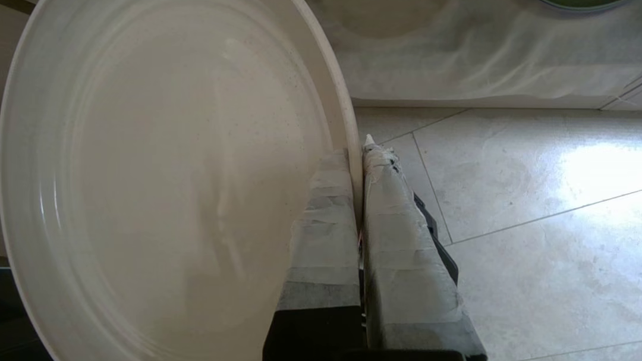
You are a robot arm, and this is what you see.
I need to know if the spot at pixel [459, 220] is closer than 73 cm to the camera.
No
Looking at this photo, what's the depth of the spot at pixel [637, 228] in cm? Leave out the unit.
87.1
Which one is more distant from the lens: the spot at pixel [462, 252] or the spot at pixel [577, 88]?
spot at pixel [462, 252]
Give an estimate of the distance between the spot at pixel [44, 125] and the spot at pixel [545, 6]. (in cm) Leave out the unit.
59.9
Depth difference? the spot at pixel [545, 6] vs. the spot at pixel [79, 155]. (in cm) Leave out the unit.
32.4
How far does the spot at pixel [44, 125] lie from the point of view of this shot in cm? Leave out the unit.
19.2
